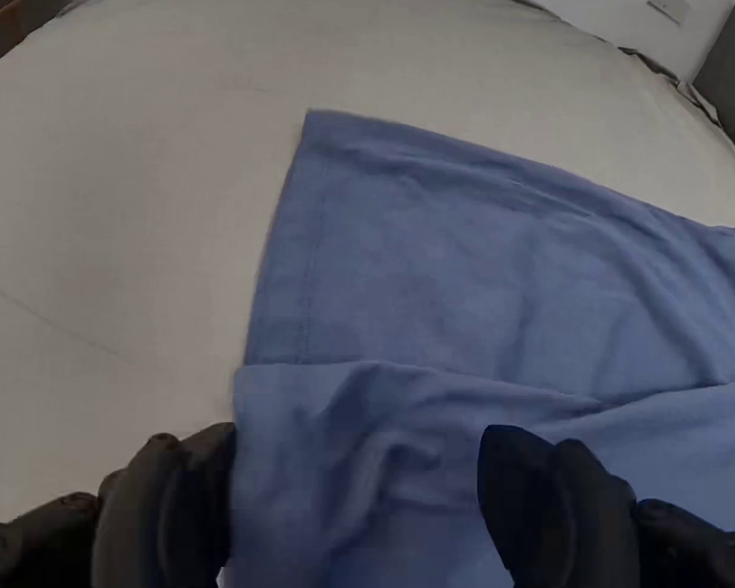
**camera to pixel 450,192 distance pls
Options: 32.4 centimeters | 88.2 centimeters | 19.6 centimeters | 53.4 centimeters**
19.6 centimeters

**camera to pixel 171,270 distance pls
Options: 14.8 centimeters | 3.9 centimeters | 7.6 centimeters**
14.8 centimeters

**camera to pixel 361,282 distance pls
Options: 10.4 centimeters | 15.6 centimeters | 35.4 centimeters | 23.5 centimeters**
15.6 centimeters

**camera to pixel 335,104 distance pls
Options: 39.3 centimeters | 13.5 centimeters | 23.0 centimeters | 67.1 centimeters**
23.0 centimeters

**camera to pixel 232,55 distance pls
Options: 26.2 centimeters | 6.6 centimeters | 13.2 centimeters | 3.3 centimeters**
26.2 centimeters

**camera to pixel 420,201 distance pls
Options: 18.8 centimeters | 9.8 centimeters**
18.8 centimeters

